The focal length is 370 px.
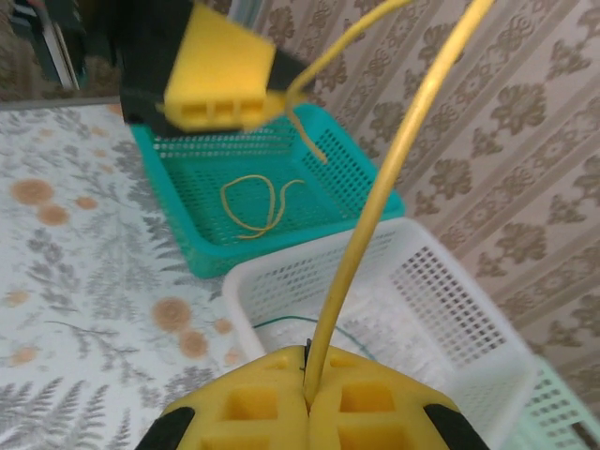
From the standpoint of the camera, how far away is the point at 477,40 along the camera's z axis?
50.0 centimetres

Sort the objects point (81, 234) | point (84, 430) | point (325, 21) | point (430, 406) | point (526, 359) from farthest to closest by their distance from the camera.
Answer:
1. point (325, 21)
2. point (526, 359)
3. point (81, 234)
4. point (84, 430)
5. point (430, 406)

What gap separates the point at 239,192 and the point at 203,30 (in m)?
0.419

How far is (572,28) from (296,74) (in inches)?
18.31

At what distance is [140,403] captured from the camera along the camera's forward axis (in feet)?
1.077

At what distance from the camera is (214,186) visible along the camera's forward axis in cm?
54.7

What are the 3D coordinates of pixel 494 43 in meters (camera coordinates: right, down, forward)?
(0.259, -0.245, 0.489)

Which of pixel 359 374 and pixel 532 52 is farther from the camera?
pixel 532 52

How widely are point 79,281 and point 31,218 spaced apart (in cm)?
9.4

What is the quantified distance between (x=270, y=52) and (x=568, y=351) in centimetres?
63.1

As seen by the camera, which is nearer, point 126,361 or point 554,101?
point 126,361

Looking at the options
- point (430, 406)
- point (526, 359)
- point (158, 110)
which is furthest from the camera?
point (526, 359)

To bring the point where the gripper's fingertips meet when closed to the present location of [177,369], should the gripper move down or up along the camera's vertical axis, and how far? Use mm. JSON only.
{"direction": "down", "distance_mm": 109}

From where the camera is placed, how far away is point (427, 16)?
0.530 m

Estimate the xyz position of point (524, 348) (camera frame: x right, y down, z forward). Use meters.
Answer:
(0.285, 0.159, 0.466)

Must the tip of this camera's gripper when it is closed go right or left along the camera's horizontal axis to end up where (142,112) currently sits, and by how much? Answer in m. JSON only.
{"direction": "left", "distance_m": 0.061}

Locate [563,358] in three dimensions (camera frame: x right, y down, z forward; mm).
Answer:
(401, 206, 556)

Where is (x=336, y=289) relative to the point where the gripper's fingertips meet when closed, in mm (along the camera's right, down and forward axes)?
(5, -24, -25)

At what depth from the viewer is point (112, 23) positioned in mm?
133

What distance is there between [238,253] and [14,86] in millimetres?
470

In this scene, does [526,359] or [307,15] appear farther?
[307,15]

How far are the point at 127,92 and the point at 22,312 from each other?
1.015ft

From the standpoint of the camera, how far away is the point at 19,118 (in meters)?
0.473

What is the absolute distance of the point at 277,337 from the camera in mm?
429

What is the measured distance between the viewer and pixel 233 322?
1.013 feet

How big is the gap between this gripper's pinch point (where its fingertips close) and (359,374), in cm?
2.3

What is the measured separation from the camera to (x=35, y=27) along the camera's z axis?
111mm
